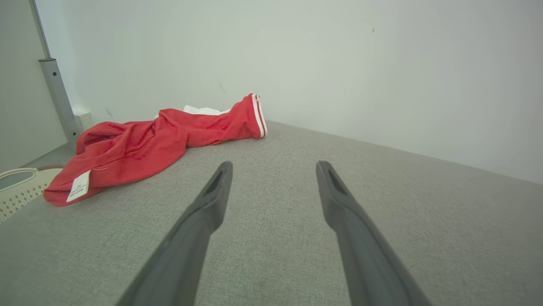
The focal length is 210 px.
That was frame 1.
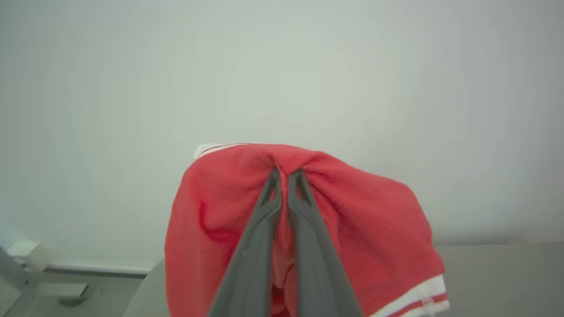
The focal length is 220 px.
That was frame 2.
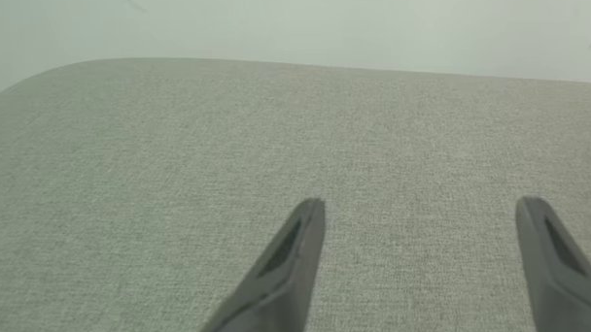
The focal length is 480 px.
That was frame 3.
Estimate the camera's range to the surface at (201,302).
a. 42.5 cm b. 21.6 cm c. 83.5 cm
b

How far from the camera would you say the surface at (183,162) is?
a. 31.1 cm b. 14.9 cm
a

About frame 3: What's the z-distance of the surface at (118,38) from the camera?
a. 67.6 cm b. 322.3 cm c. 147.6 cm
a

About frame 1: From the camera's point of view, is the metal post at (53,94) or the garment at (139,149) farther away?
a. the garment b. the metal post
b

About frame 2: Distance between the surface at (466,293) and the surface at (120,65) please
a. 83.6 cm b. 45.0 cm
a

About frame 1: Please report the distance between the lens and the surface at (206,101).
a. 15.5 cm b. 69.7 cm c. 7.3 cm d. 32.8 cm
b

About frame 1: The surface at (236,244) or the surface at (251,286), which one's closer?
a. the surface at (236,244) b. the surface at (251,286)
b

